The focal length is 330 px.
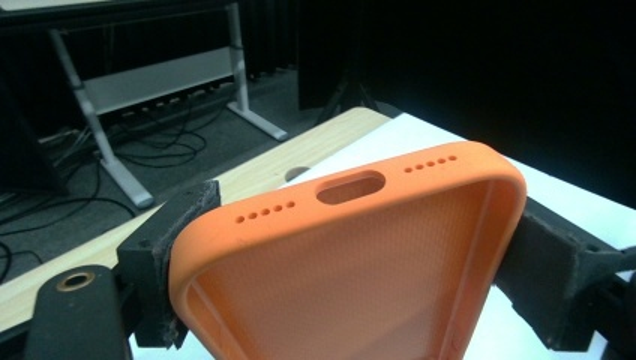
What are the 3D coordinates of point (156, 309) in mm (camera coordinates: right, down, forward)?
(-34, 28, 69)

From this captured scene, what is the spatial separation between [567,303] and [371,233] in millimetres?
43

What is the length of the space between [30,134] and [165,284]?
1277 millimetres

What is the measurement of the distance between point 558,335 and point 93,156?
1798mm

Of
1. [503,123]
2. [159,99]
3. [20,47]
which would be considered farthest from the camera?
[159,99]

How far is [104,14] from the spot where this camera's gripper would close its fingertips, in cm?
92.3

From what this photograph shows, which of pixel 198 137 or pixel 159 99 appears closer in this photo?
pixel 198 137

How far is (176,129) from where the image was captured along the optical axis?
1702 mm

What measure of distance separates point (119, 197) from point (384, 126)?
3.994 feet

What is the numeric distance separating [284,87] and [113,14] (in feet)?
4.662

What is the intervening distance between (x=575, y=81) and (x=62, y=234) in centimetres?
169.2

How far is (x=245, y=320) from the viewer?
85mm

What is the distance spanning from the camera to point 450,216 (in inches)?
3.13

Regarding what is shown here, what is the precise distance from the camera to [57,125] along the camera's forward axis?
154.5cm

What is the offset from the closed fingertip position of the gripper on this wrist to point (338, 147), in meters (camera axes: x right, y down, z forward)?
(0.023, -0.061, 0.421)

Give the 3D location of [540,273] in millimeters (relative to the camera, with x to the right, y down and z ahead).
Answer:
(51, 21, 74)

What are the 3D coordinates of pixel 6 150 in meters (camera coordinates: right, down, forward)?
(-0.987, -0.094, 1.026)

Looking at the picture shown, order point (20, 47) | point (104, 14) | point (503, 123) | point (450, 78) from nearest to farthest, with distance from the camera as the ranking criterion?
1. point (104, 14)
2. point (503, 123)
3. point (450, 78)
4. point (20, 47)

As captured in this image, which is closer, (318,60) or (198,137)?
(318,60)

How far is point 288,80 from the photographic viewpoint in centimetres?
223.8

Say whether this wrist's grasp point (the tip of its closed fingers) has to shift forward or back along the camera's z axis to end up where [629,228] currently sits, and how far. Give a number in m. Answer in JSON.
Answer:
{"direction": "forward", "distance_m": 0.279}

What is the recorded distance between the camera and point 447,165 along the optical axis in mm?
67

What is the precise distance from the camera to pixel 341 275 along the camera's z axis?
84 mm

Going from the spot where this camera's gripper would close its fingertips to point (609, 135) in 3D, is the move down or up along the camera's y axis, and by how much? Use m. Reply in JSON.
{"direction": "up", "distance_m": 0.119}

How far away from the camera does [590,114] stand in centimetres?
83.4

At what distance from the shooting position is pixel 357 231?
0.075 m
